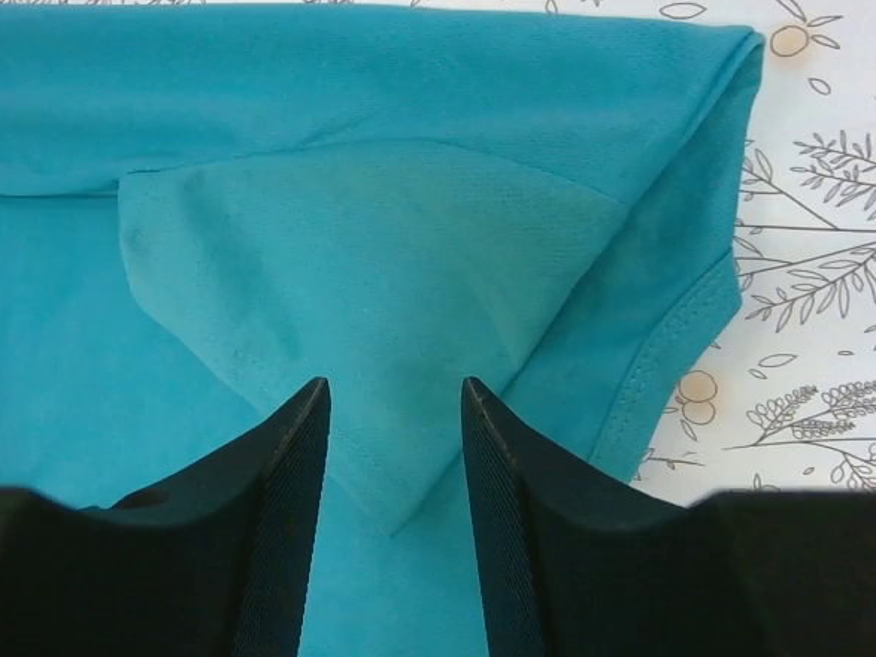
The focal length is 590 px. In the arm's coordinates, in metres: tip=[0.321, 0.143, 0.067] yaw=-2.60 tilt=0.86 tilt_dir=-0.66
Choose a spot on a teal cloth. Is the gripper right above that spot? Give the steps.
Teal cloth: at (194, 211)
Spot straight below the gripper: (450, 361)
Gap right in the picture ≈ -0.092 m
Gap up in the picture ≈ 0.051 m
Picture right, in the arm's axes = (cos(yaw), sin(yaw)) = (cos(-2.60), sin(-2.60)) = (-0.857, -0.516)
Picture up, in the arm's axes = (-sin(yaw), cos(yaw)) = (0.516, -0.857)
Move = gap right × picture right + gap up × picture up = -0.092 × (-0.857, -0.516) + 0.051 × (0.516, -0.857) = (0.105, 0.004) m
New position = tip + move = (0.321, 0.143) + (0.105, 0.004) = (0.426, 0.147) m
Length of the move = √(0.105² + 0.004²) = 0.105 m
Lined up (within 0.02 m)? 0.105 ≥ 0.02, so no
